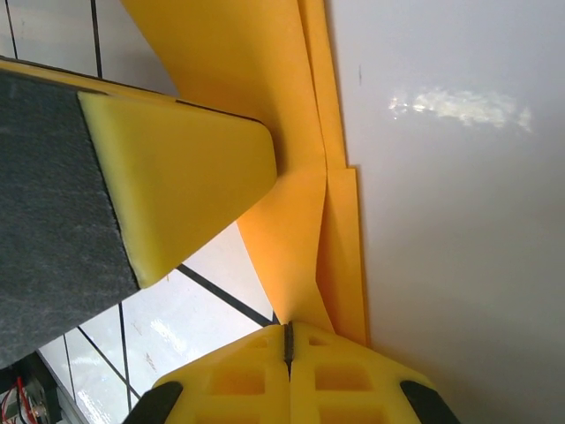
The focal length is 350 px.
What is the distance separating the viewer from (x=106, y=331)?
0.199 meters

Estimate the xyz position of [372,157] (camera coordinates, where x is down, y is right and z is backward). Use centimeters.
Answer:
(-1.2, 1.8, -7.1)

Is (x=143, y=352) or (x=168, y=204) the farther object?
(x=143, y=352)

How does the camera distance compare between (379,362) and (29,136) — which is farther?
(379,362)

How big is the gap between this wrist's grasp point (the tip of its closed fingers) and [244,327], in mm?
24

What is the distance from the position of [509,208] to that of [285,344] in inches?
2.04

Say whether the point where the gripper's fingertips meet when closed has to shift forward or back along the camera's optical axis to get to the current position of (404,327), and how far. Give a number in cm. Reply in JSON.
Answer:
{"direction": "back", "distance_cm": 1.8}

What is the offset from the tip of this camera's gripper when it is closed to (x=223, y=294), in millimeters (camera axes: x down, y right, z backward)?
(-8, -21, -22)

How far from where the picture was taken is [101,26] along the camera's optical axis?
12.6 cm

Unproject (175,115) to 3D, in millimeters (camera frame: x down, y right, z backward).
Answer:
(-16, -17, -54)

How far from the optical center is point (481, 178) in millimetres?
59

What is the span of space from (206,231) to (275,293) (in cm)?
3.9

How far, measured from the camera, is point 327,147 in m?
0.076

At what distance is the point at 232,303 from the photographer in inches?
4.46

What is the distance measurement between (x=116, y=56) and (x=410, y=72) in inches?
4.25

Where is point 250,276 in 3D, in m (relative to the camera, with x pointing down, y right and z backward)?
(0.018, -0.010, -0.105)

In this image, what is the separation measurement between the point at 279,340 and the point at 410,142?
0.168 feet

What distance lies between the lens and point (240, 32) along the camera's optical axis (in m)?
0.082

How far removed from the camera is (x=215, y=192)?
0.214ft

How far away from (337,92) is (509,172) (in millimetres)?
36

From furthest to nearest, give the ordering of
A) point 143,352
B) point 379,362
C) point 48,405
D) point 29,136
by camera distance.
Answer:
point 48,405
point 143,352
point 379,362
point 29,136

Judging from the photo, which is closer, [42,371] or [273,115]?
[273,115]

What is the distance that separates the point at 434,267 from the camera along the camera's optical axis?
68mm

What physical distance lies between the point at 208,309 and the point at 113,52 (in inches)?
3.90

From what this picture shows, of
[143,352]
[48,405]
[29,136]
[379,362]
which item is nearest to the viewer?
[29,136]

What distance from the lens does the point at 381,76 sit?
2.60 inches

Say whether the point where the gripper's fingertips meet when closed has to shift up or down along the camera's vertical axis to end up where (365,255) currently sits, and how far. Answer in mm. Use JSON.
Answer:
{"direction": "up", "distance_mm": 26}
